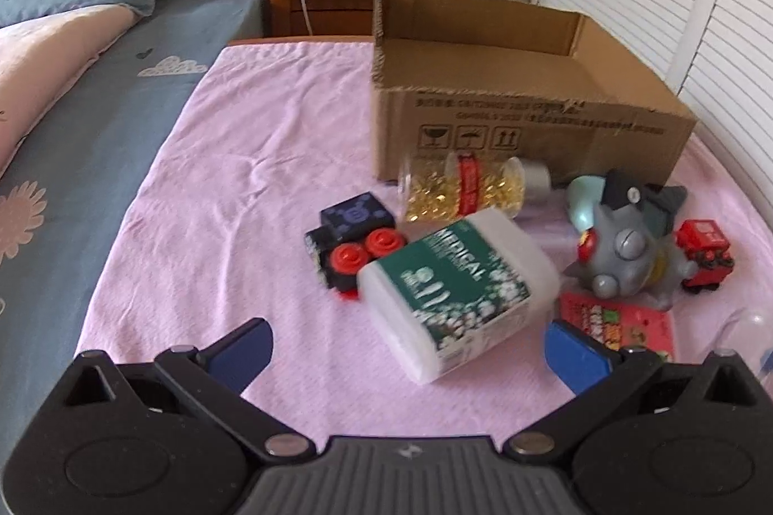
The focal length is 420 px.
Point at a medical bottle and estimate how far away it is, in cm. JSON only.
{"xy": [459, 290], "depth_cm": 18.7}
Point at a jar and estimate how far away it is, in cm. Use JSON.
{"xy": [750, 335], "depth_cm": 22.1}
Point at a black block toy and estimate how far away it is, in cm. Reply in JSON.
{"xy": [353, 234], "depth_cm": 22.4}
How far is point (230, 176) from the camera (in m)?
0.289
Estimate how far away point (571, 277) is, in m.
0.250
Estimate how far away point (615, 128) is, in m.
0.267
